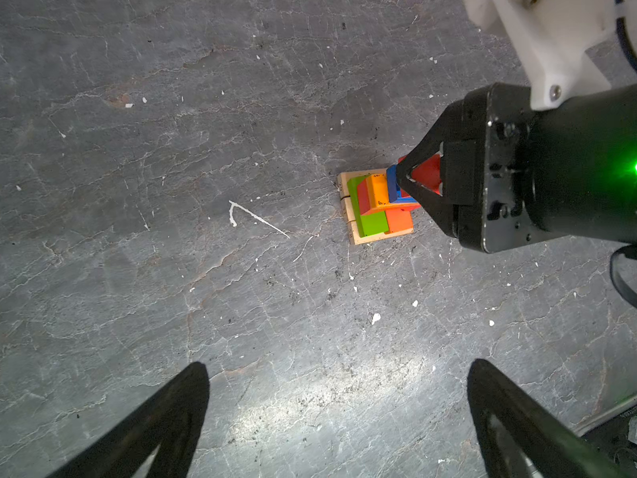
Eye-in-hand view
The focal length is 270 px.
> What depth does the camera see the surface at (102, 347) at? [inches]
About 9.8 inches
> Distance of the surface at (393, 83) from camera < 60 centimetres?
Yes
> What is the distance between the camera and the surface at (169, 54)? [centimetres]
About 28.1 centimetres
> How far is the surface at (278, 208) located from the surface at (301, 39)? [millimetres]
About 195 millimetres
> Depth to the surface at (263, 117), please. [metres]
About 0.295 metres
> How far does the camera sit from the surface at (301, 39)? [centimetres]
About 31.3 centimetres
